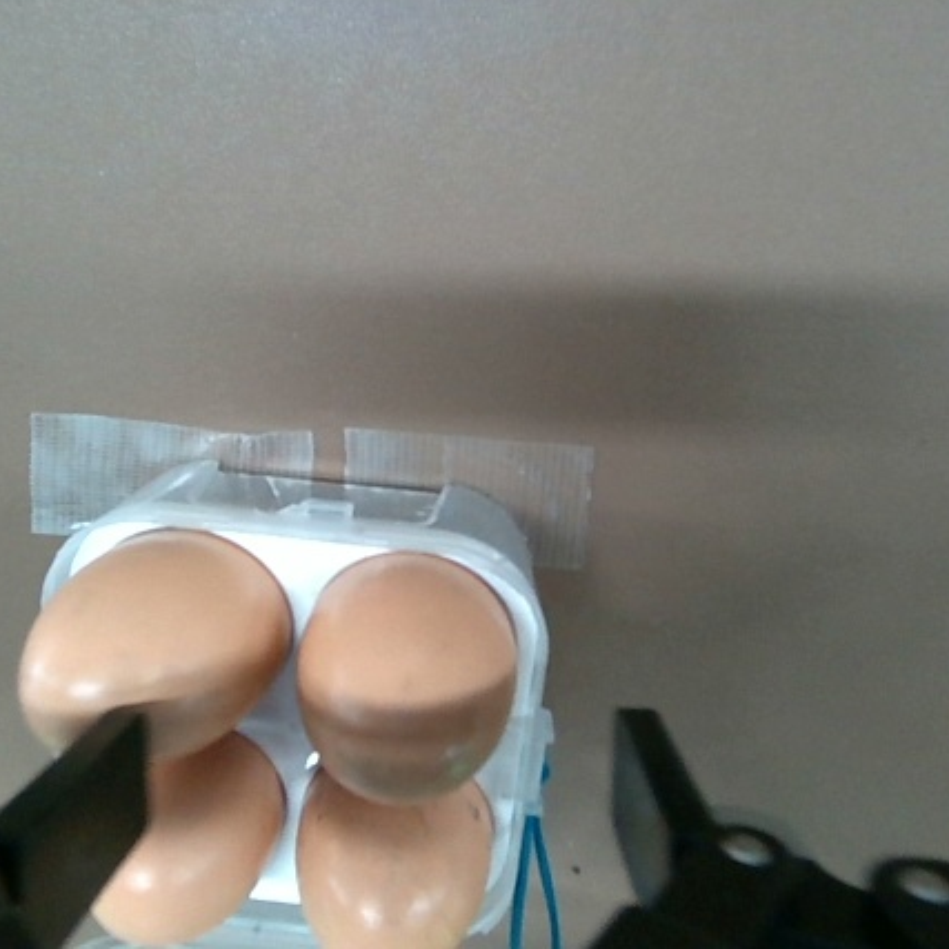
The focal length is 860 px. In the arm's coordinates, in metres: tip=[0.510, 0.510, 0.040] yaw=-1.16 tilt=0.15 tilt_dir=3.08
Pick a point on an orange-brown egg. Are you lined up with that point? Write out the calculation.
Orange-brown egg: at (387, 872)
Going straight down, the gripper lands at: (384, 732)
Gap right in the image ≈ 0.001 m
Gap up in the image ≈ -0.026 m
Image right, in the arm's axes = (cos(yaw), sin(yaw)) = (cos(-1.16), sin(-1.16)) = (0.399, -0.917)
Image up, in the arm's axes = (-sin(yaw), cos(yaw)) = (0.917, 0.399)
Move = gap right × image right + gap up × image up = 0.001 × (0.399, -0.917) + (-0.026) × (0.917, 0.399) = (-0.023, -0.011) m
New position = tip + move = (0.510, 0.510) + (-0.023, -0.011) = (0.487, 0.499) m
Length of the move = √((-0.023)² + (-0.011)²) = 0.025 m
Lined up (within 0.02 m)? 0.025 ≥ 0.02, so no
